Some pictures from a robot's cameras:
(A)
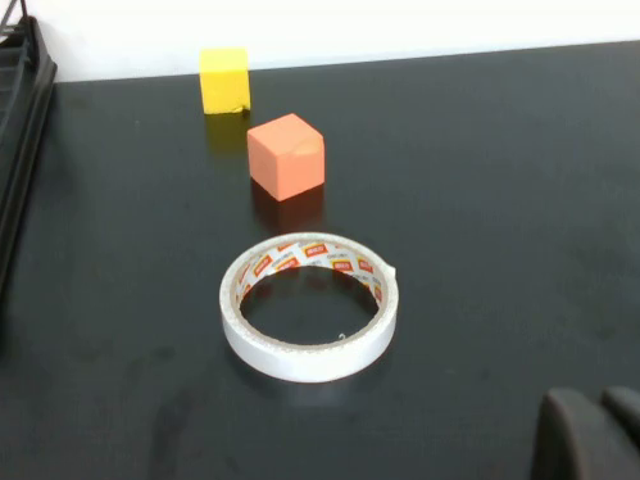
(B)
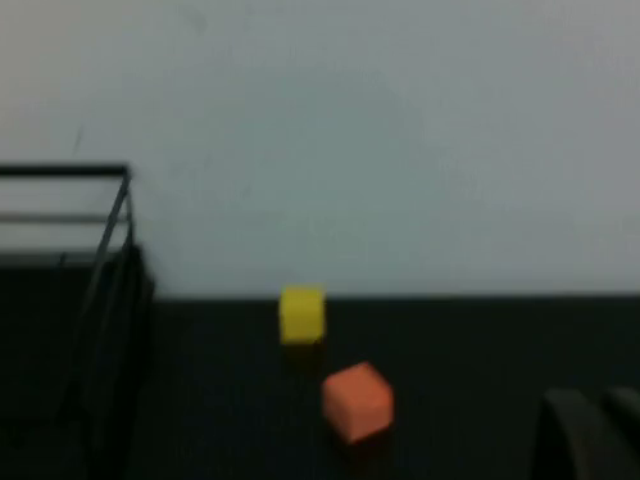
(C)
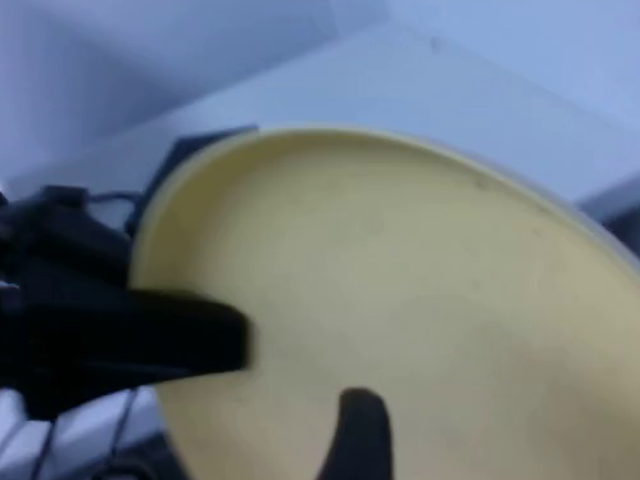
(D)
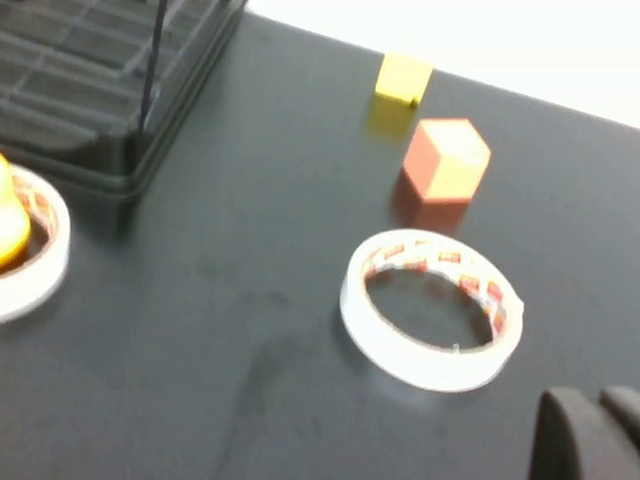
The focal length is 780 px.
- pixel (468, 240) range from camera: 47.6 cm.
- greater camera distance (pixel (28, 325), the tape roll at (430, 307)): The tape roll at (430, 307).
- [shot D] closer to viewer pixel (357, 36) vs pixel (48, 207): Pixel (48, 207).
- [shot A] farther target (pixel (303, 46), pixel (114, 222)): Pixel (303, 46).
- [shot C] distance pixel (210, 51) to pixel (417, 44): 30.7 cm.
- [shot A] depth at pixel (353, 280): 43.5 cm.
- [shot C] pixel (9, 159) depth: 108.5 cm.
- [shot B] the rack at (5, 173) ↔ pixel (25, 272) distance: 10.3 cm.
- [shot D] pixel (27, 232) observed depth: 38.0 cm.
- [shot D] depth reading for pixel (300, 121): 52.5 cm.
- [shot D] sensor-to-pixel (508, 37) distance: 62.1 cm.
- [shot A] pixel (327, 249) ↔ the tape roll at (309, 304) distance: 3.5 cm.
